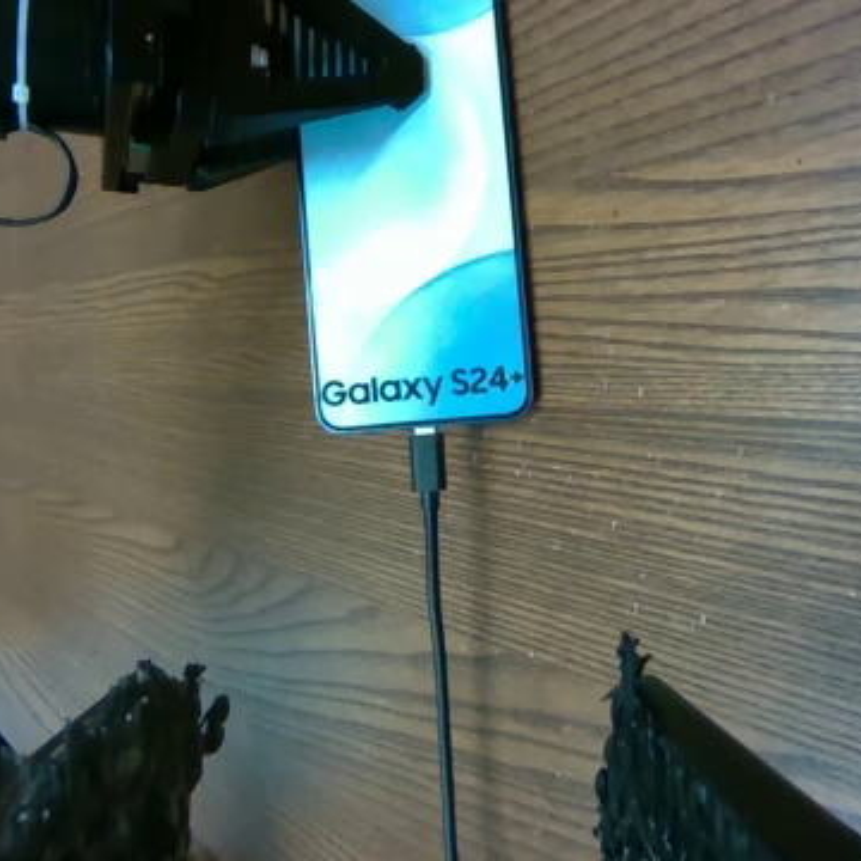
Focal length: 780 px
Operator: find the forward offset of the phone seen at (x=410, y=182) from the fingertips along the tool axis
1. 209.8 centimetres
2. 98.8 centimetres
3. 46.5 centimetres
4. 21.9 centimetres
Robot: 4
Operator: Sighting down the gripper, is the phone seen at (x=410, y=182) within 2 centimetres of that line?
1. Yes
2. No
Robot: 2
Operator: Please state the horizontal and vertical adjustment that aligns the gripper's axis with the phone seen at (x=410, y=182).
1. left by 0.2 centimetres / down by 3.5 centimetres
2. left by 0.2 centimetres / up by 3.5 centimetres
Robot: 2
